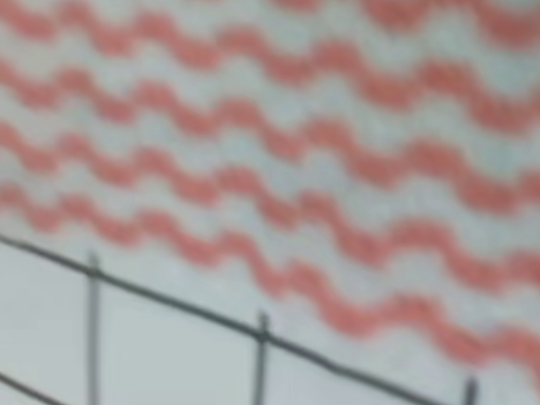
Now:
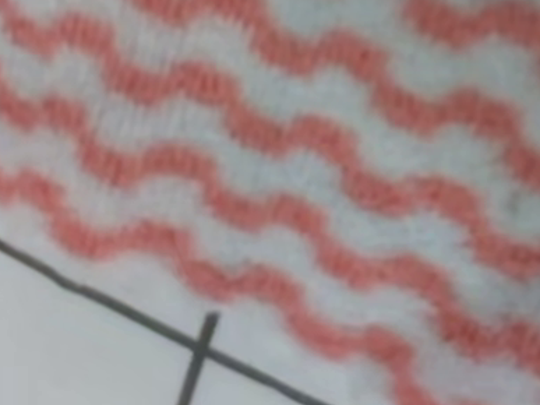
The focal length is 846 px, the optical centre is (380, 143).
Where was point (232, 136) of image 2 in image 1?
[464, 203]
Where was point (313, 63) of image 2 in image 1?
[527, 121]
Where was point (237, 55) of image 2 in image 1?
[457, 126]
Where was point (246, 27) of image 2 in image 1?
[462, 100]
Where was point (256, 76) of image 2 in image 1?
[476, 143]
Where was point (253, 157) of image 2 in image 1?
[485, 219]
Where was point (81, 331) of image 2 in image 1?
out of view
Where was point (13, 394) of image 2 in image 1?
out of view
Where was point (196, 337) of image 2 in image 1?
out of view
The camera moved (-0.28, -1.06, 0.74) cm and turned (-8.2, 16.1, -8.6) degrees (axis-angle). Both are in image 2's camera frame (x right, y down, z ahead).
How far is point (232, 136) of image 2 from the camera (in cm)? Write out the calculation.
In image 1: (464, 203)
Lens distortion: small
With the camera's turn undone = (464, 203) rotated by (8.2, -16.1, 8.6) degrees = (224, 75)
Parallax in y = 75 - 136 = -61 px
Pixels from centre = 75 - 143 = -68 px
Depth = (focal length × move down - pixels from centre × move ahead) / parallax = (846 × (-1.06) - (-68) × 0.74) / (-61) = (-896.76 - (-50.32)) / (-61) = -846.44 / (-61) = 13.9 cm
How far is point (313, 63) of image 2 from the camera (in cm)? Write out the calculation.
In image 1: (527, 121)
Lens distortion: small
With the camera's turn undone = (527, 121) rotated by (8.2, -16.1, 8.6) degrees = (299, 4)
Parallax in y = 4 - 63 = -59 px
Pixels from centre = 4 - 143 = -139 px
Depth = (focal length × move down - pixels from centre × move ahead) / parallax = (846 × (-1.06) - (-139) × 0.74) / (-59) = (-896.76 - (-102.86)) / (-59) = -793.9 / (-59) = 13.5 cm
